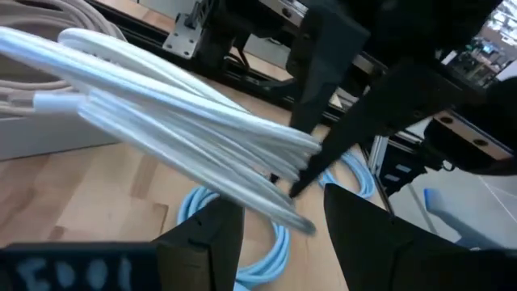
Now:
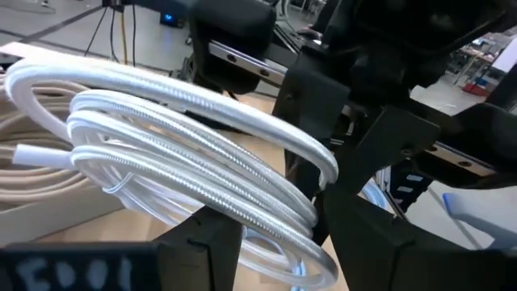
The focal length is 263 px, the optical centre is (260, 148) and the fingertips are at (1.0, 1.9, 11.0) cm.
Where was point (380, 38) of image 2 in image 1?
out of view
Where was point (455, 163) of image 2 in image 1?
[469, 141]
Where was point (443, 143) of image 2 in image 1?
[461, 115]
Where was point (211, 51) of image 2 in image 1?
out of view
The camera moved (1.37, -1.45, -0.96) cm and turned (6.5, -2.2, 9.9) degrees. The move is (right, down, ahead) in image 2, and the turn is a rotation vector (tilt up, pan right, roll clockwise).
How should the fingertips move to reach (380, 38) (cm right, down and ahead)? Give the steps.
In image 1: out of view, so can't triangulate
Depth ~ 12.7 cm
Right of the camera = (x - centre x) * depth / focal length = (380 - 260) * 12.7 / 263 = 5.8 cm
Down from the camera = (y - centre y) * depth / focal length = (38 - 148) * 12.7 / 263 = -5.3 cm
From the fingertips = (right, down, depth) - fingertips = (5.8, -5.3, 12.7) - (1.0, 1.9, 11.0) = (4.8, -7.2, 1.7) cm
Between the fingers? no
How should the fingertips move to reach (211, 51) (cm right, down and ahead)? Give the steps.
In image 1: out of view, so can't triangulate
Depth ~ 14.7 cm
Right of the camera = (x - centre x) * depth / focal length = (211 - 260) * 14.7 / 263 = -2.7 cm
Down from the camera = (y - centre y) * depth / focal length = (51 - 148) * 14.7 / 263 = -5.4 cm
From the fingertips = (right, down, depth) - fingertips = (-2.7, -5.4, 14.7) - (1.0, 1.9, 11.0) = (-3.7, -7.3, 3.7) cm
Between the fingers? no
